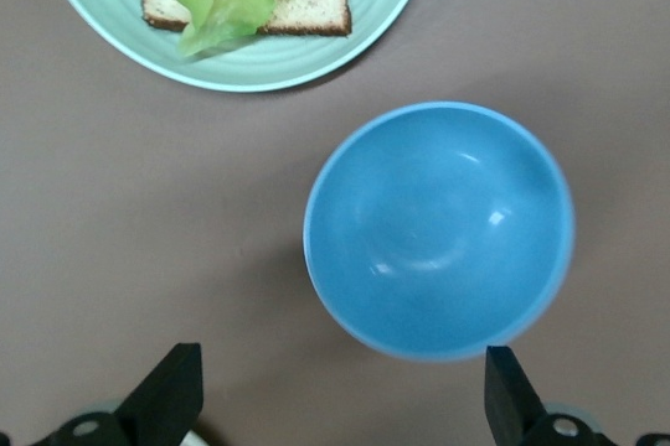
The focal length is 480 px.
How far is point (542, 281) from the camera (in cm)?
25.3
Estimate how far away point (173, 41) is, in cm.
25.4
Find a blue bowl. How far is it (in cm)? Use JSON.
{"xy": [439, 222], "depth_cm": 28.4}
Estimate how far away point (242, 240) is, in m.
0.291
